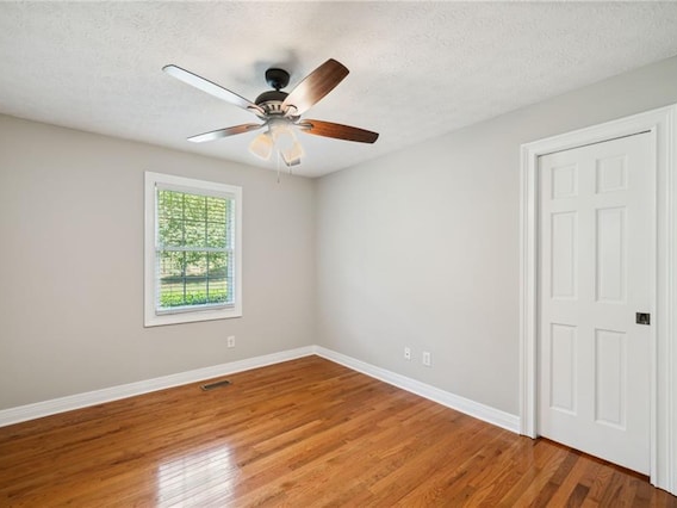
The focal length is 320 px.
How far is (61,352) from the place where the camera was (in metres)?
2.93

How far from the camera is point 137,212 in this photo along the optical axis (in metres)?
3.34

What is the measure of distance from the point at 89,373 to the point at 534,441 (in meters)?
3.90

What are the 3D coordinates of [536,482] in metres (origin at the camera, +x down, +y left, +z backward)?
(1.42, -1.24, -2.01)

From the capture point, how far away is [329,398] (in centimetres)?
321

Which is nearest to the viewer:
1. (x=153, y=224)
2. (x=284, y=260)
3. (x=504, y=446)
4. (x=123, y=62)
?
(x=123, y=62)

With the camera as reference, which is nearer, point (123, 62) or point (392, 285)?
point (123, 62)

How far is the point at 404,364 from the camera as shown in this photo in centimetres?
350

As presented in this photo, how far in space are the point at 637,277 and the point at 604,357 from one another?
1.92 ft

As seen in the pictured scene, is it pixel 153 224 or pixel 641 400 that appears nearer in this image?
pixel 641 400

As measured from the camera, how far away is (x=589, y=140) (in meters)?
2.26

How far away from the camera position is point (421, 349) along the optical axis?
3.33 metres

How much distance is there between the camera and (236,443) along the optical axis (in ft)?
8.00

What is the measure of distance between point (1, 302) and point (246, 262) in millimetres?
2173

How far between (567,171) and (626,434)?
1.83m

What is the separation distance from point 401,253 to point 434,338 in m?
0.95

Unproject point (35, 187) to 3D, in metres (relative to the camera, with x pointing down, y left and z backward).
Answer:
(-0.58, 2.65, -2.83)

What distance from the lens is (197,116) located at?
273 cm

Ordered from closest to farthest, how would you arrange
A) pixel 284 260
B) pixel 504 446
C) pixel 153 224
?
pixel 504 446, pixel 153 224, pixel 284 260

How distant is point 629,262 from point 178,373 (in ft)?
13.6

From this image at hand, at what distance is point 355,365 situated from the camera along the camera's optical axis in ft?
13.4

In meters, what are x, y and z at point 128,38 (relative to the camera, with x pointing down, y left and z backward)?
(-1.17, 1.15, -1.77)

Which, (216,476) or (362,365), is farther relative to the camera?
(362,365)
